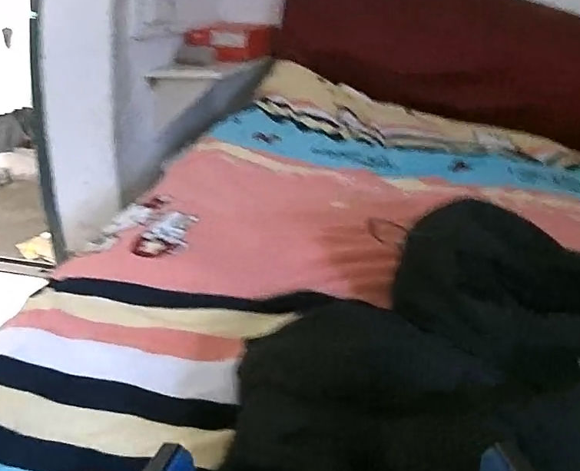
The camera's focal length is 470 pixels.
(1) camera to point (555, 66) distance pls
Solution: Roughly 138.8 cm.
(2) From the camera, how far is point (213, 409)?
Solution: It's about 40.0 cm away.
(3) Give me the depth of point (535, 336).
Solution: That's 44.9 cm.
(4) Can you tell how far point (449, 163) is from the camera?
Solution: Around 114.0 cm.
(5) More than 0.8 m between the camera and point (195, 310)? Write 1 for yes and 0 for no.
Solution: 0
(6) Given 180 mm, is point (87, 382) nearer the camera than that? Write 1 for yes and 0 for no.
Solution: 0
